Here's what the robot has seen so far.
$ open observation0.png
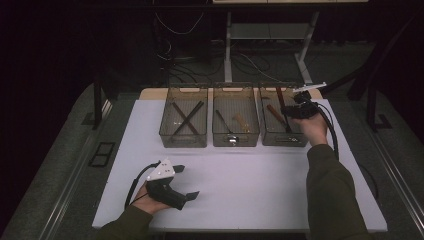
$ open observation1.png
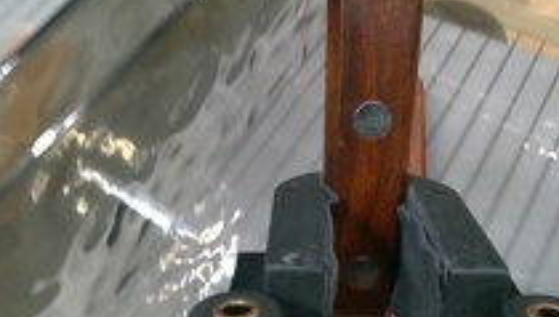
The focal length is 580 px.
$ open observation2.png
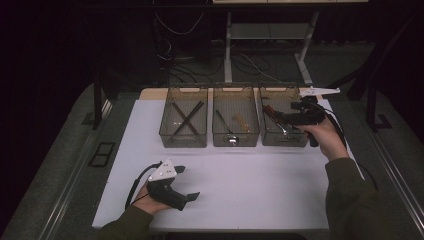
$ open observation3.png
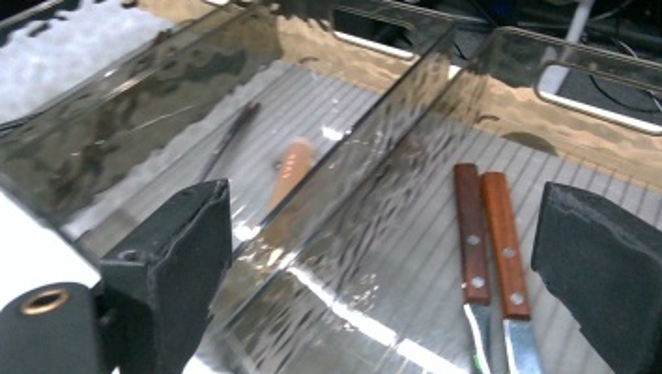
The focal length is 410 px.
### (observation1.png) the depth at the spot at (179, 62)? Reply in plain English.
The camera sees the spot at (179, 62) at a depth of 0.156 m.

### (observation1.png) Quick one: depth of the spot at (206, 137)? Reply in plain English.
The spot at (206, 137) appears at a camera distance of 0.191 m.

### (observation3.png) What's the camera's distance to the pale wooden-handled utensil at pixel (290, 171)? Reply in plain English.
The pale wooden-handled utensil at pixel (290, 171) appears at a camera distance of 0.291 m.

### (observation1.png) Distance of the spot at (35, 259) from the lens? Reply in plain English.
The camera is separated from the spot at (35, 259) by 0.140 m.

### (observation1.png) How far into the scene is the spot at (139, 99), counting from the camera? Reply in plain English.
In camera coordinates, the spot at (139, 99) has a depth of 0.149 m.

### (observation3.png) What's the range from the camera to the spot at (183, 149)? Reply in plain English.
The distance from the camera to the spot at (183, 149) comes out to 0.325 m.

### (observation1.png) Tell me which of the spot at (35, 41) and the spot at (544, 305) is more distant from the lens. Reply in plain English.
From the camera's viewpoint, the farther of the spot at (35, 41) and the spot at (544, 305) is the spot at (35, 41).

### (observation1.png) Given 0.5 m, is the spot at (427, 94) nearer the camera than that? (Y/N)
Y.

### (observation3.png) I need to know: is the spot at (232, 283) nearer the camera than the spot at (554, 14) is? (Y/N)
Y.

